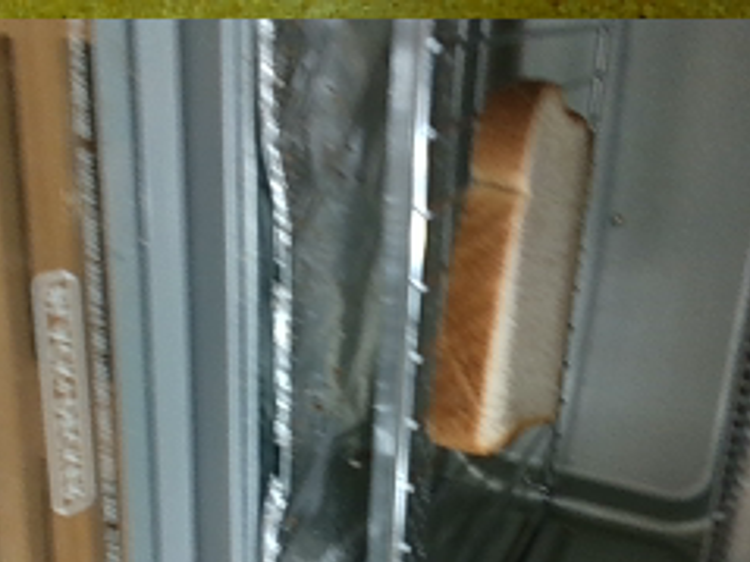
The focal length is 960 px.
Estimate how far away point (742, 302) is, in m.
0.429
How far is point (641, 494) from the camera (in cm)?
46.5
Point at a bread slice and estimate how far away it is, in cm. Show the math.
Location: (503, 337)
Edges: (486, 452), (538, 82)
Apparent size = √((538 - 486)² + (452 - 82)²) = 374 px
Real size ≈ 9.7 cm
Depth = focal length × real size / apparent size = 960 × 9.7 / 374 = 24.9 cm
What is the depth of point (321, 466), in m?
0.369
